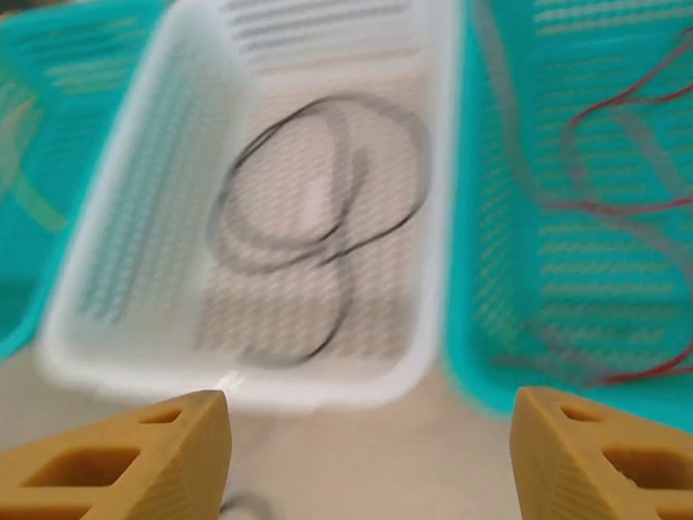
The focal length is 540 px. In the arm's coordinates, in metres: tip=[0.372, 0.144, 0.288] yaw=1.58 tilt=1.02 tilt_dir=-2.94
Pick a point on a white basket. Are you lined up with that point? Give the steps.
White basket: pixel (149, 321)
Where the gripper would land if lowered straight down: (507, 496)
Error right in the picture ≈ -0.252 m
Error up in the picture ≈ 0.119 m
Picture right, in the arm's axes = (cos(yaw), sin(yaw)) = (cos(1.58), sin(1.58)) = (-0.009, 1.000)
Picture up, in the arm's axes = (-sin(yaw), cos(yaw)) = (-1.000, -0.009)
Move = error right × picture right + error up × picture up = -0.252 × (-0.009, 1.000) + 0.119 × (-1.000, -0.009) = (-0.117, -0.253) m
Target = tip + move = (0.372, 0.144) + (-0.117, -0.253) = (0.255, -0.109) m
Distance to move = √((-0.117)² + (-0.253)²) = 0.279 m
Lined up (within 0.02 m)? 0.279 ≥ 0.02, so no
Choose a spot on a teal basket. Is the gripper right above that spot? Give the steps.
Teal basket: pixel (590, 11)
Where the gripper would land if lowered straight down: (507, 496)
Error right in the picture ≈ 0.109 m
Error up in the picture ≈ 0.345 m
Picture right, in the arm's axes = (cos(yaw), sin(yaw)) = (cos(1.58), sin(1.58)) = (-0.009, 1.000)
Picture up, in the arm's axes = (-sin(yaw), cos(yaw)) = (-1.000, -0.009)
Move = error right × picture right + error up × picture up = 0.109 × (-0.009, 1.000) + 0.345 × (-1.000, -0.009) = (-0.346, 0.106) m
Target = tip + move = (0.372, 0.144) + (-0.346, 0.106) = (0.026, 0.250) m
Distance to move = √((-0.346)² + 0.106²) = 0.362 m
Lined up (within 0.02 m)? 0.362 ≥ 0.02, so no
